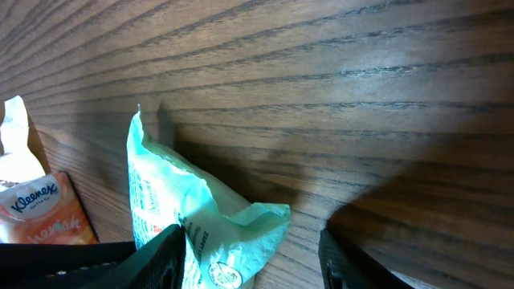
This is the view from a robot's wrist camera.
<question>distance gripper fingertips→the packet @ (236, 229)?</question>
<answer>0.4 in</answer>
